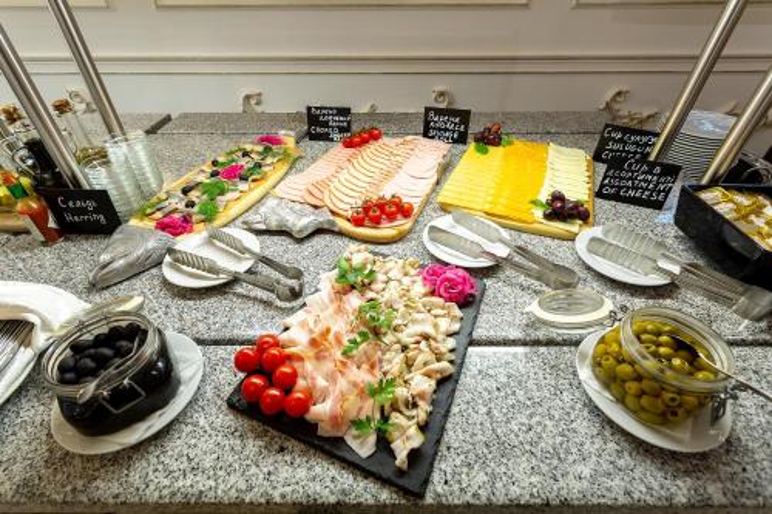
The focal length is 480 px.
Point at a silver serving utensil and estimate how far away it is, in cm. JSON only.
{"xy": [497, 260], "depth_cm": 72.0}
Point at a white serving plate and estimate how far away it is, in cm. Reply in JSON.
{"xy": [650, 431], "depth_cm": 49.6}
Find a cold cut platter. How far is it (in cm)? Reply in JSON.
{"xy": [366, 366], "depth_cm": 55.9}
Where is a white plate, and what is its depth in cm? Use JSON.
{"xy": [150, 423], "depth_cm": 50.4}
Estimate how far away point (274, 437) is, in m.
0.515
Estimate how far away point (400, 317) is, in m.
0.611
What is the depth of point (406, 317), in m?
0.612
